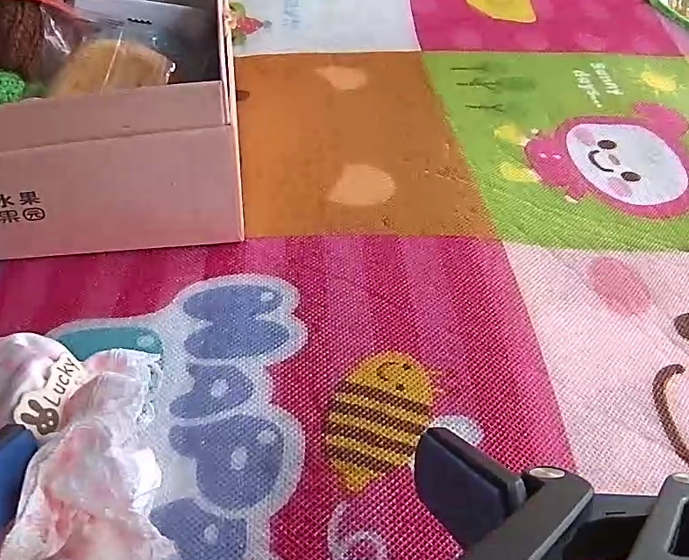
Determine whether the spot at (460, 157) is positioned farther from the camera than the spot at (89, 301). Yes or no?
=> Yes
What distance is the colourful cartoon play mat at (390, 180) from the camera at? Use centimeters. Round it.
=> 29
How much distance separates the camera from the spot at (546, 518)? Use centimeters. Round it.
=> 8
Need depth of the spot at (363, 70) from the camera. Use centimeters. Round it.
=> 38
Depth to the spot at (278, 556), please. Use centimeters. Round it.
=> 16
